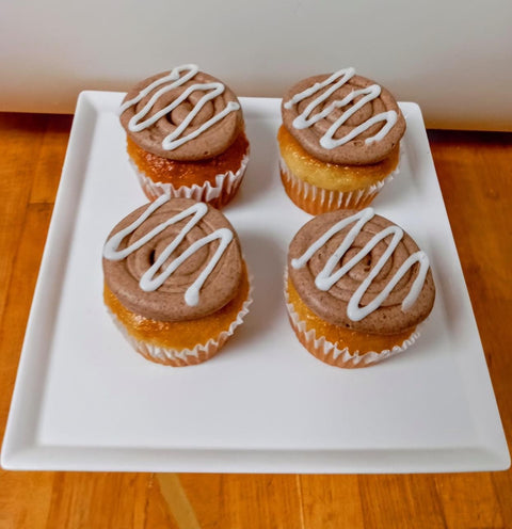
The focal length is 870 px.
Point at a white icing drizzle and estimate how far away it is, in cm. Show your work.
Pixel: (354, 260)
Endpoints: (309, 246), (424, 283)
Size in pixels = sqrt((424 - 309)**2 + (283 - 246)**2) = 121 px
Actual size ~ 5.3 cm
Distance from the camera = focal length * actual size / size in pixels = 870 * 5.3 / 121 = 38.1 cm
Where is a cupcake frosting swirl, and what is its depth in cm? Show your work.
Pixel: (361, 272)
Endpoints: (293, 239), (431, 307)
Size in pixels = sqrt((431 - 293)**2 + (307 - 239)**2) = 154 px
Actual size ~ 6.9 cm
Distance from the camera = focal length * actual size / size in pixels = 870 * 6.9 / 154 = 39.0 cm
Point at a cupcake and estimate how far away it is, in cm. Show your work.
Pixel: (175, 281)
Endpoints: (162, 195), (188, 364)
Size in pixels = sqrt((188 - 162)**2 + (364 - 195)**2) = 171 px
Actual size ~ 7.5 cm
Distance from the camera = focal length * actual size / size in pixels = 870 * 7.5 / 171 = 38.2 cm
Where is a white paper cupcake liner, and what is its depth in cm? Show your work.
Pixel: (185, 353)
Endpoints: (137, 351), (242, 322)
Size in pixels = sqrt((242 - 137)**2 + (351 - 322)**2) = 109 px
Actual size ~ 4.9 cm
Distance from the camera = focal length * actual size / size in pixels = 870 * 4.9 / 109 = 39.1 cm
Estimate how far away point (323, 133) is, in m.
0.429
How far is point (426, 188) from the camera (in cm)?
47.4
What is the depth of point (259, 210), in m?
0.458
